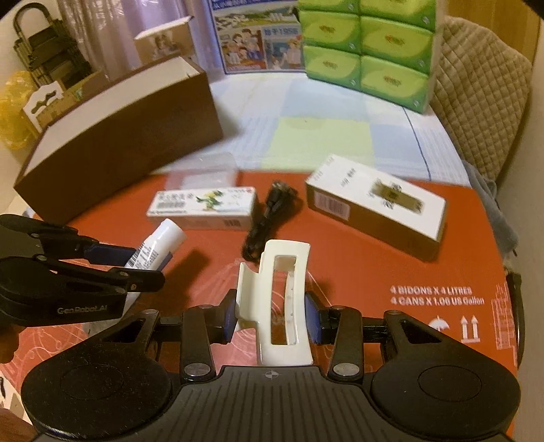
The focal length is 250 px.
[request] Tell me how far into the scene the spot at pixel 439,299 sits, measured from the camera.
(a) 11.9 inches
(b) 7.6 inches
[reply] b
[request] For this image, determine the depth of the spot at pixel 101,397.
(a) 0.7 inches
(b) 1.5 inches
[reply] b
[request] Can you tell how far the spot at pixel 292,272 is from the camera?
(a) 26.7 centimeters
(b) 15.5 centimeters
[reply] b
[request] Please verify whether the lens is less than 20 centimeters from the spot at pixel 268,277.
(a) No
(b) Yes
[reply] b
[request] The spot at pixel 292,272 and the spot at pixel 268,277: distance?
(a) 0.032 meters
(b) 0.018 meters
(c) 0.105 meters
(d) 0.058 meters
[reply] b
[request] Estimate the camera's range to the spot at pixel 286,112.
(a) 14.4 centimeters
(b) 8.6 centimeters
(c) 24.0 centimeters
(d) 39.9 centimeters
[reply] d
